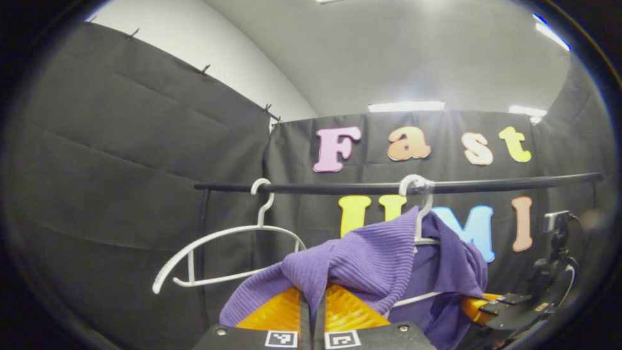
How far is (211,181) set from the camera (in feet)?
3.11

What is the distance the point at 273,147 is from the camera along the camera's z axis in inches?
52.45

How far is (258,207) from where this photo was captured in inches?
45.67

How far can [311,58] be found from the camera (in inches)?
77.94

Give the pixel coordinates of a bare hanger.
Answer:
(218, 250)

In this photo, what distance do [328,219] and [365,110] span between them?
102.86 inches

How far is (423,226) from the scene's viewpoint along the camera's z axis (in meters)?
0.23

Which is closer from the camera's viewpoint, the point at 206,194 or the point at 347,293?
the point at 347,293

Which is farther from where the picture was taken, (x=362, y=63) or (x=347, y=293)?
(x=362, y=63)

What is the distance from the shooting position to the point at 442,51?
1.46 m

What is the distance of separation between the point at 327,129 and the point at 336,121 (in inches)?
3.41

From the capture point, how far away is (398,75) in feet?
6.80

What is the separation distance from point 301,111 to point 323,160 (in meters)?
1.69

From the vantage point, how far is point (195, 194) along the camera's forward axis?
847 millimetres

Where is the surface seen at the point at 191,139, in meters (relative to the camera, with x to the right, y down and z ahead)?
(-0.602, -0.208, 0.881)

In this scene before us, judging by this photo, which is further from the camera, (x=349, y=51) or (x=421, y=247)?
(x=349, y=51)

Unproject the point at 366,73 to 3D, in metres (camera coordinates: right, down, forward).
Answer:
(0.692, -1.427, 2.163)

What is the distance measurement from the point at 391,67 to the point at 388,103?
2.781 ft
